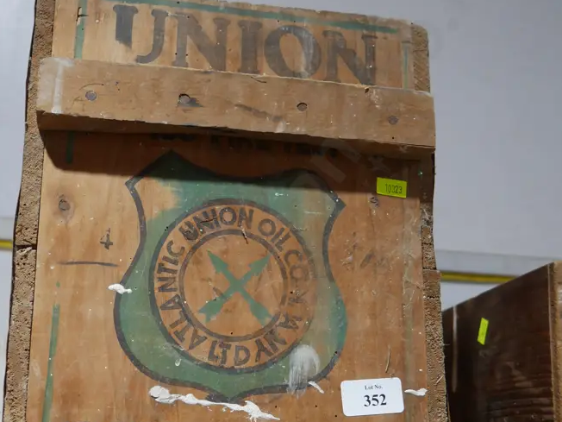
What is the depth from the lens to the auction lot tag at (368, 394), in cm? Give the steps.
Edge pixels: (341, 399), (403, 394)
Real size parallel to the image plane ≈ 3.7 cm
Size in pixels = √((403 − 341)² + (399 − 394)²) = 62 px
Focal length ≈ 710 px
Distance from the camera = focal length × real size ÷ size in pixels = 710 × 3.7 ÷ 62 = 42.4 cm
